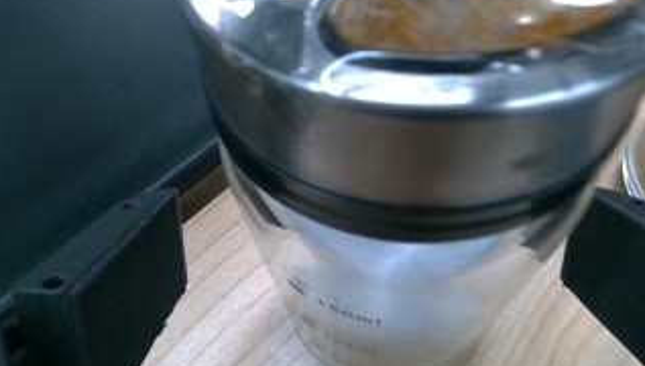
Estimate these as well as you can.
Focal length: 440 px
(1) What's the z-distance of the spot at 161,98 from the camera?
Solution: 13.6 cm.
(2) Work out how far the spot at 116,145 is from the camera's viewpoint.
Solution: 12.6 cm.
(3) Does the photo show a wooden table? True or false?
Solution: True.
